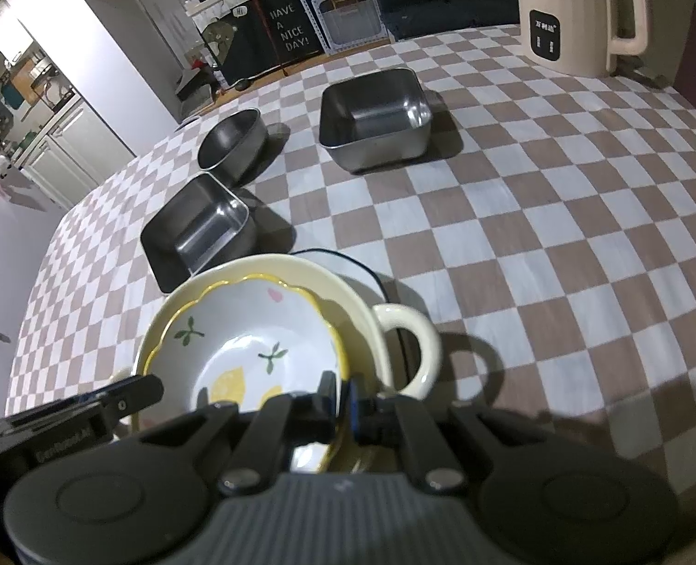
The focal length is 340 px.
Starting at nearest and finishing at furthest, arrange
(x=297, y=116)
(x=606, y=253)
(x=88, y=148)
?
(x=606, y=253), (x=297, y=116), (x=88, y=148)

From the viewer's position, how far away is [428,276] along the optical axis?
0.245 meters

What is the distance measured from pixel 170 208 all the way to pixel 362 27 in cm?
186.7

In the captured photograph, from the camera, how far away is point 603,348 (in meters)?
0.177

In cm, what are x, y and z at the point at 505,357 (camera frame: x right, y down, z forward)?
(10.0, 4.7, 19.9)

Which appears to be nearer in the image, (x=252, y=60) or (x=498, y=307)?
(x=498, y=307)

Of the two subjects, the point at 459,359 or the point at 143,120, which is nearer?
the point at 459,359

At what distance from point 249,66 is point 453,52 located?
182.7 cm

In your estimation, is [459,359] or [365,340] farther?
[459,359]

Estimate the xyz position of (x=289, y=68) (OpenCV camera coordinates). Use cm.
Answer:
(-34.8, -131.2, 177.5)

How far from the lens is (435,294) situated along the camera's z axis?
236 millimetres

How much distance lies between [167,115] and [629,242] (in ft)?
7.758

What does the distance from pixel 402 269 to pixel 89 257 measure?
0.504 meters

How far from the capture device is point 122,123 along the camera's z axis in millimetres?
1742

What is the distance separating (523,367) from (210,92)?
7.835 ft

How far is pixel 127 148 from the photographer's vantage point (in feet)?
6.311

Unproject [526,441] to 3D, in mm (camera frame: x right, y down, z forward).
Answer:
(42, 36, 65)

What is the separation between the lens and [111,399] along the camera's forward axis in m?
0.144

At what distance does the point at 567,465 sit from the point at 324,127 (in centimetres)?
33.0

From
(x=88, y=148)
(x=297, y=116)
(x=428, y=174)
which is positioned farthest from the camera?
(x=88, y=148)

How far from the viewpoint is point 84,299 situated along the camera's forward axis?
15.47 inches

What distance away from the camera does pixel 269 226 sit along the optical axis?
12.77 inches

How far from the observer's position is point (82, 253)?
1.530 feet
